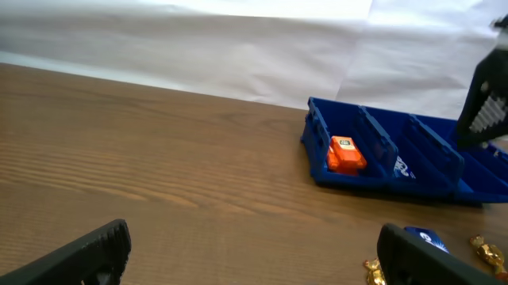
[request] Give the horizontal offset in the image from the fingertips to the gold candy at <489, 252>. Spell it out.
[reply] twenty-nine centimetres to the right
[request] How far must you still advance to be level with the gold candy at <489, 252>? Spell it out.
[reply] seventeen centimetres
